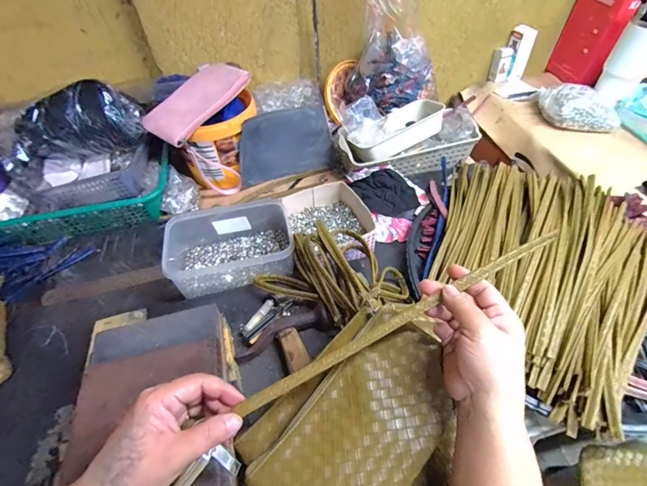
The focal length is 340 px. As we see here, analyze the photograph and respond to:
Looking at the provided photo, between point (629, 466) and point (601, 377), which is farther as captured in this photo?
point (629, 466)

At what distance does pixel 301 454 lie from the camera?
303mm

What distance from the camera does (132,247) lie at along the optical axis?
62.7cm

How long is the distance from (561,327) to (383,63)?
1.995 feet

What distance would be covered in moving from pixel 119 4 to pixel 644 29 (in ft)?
3.547

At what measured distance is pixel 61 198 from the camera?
593mm

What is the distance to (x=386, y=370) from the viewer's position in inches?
13.01

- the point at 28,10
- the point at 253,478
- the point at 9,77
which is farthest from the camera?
the point at 9,77

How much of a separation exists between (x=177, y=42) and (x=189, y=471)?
75.8cm

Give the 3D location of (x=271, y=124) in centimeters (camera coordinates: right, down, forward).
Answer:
(-11.2, -25.4, 73.0)

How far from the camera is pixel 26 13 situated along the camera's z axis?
0.662 metres

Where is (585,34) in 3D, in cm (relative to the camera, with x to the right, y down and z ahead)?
(63.8, -50.6, 82.8)

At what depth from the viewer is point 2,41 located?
0.696 meters

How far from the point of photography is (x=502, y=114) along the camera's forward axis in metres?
0.834

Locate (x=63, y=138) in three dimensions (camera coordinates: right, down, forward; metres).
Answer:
(-0.458, -0.184, 0.600)

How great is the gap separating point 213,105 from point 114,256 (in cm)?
32.9

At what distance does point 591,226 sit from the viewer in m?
0.495

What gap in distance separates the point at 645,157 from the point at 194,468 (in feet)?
3.071

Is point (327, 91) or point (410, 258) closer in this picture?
point (410, 258)

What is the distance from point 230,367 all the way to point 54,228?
48.5 cm

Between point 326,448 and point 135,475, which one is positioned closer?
point 135,475

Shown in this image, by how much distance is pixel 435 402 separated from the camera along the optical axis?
12.09 inches

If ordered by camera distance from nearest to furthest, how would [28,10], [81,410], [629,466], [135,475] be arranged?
[135,475] → [81,410] → [629,466] → [28,10]
